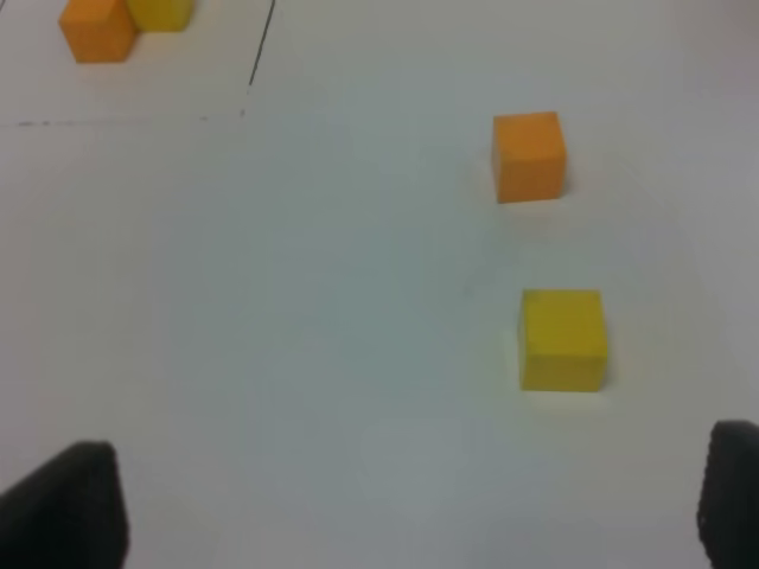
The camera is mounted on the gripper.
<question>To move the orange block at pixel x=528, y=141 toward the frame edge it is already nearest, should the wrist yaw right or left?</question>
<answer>left</answer>
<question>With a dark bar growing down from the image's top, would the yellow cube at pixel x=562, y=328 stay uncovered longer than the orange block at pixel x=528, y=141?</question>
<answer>yes</answer>
